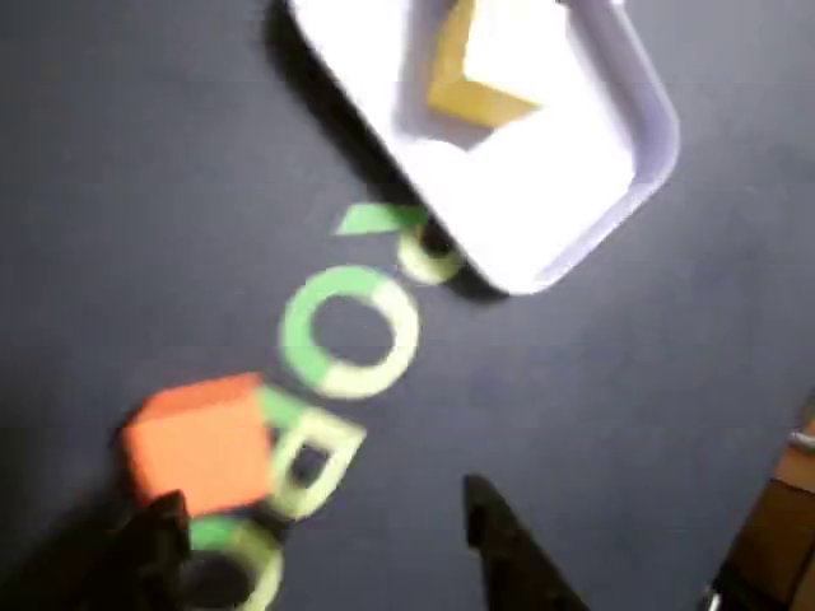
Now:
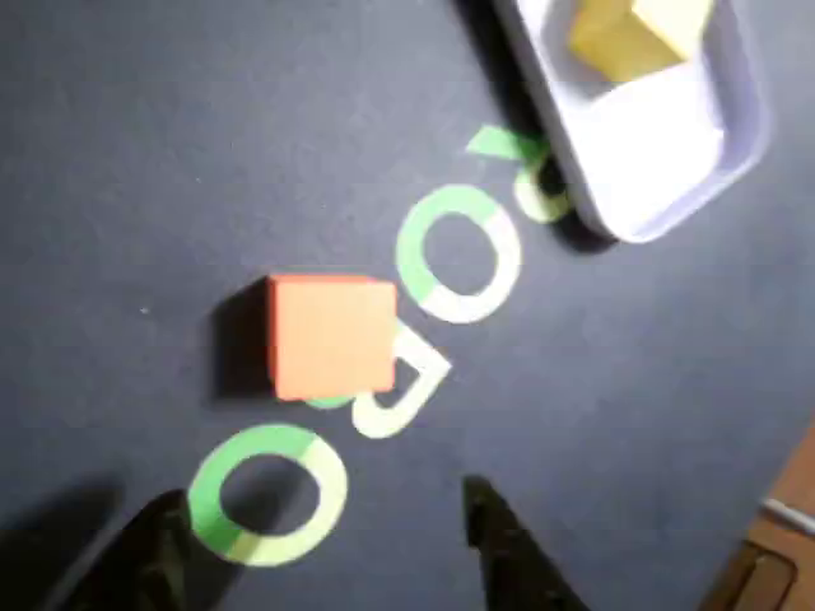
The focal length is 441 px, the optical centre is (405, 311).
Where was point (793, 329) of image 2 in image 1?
[759, 327]
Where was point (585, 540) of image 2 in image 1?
hidden
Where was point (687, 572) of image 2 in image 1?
[674, 590]
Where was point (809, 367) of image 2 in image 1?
[787, 361]
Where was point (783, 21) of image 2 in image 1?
[697, 4]
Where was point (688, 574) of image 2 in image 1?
[676, 592]
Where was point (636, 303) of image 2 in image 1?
[557, 341]
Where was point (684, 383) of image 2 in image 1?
[630, 409]
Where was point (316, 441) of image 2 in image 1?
[237, 533]
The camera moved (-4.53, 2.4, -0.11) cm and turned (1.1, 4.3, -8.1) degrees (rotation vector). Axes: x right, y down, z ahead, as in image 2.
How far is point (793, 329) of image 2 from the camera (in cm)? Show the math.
In image 1: (759, 327)
Lens distortion: small
With the camera's turn undone = (759, 327) rotated by (-1.1, -4.3, 8.1) degrees = (702, 379)
Disparity in x = 702 − 793 = -91 px
Pixels from centre = 702 − 405 = 297 px
Depth = (focal length × move right − pixels from centre × move ahead) ÷ disparity = (441 × (-4.53) − 297 × (-0.11)) ÷ (-91) = (-1997.73 − (-32.67)) ÷ (-91) = -1965.06 ÷ (-91) = 21.6 cm
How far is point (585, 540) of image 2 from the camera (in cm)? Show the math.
In image 1: hidden, so can't triangulate
Depth by eye ≈ 18.1 cm
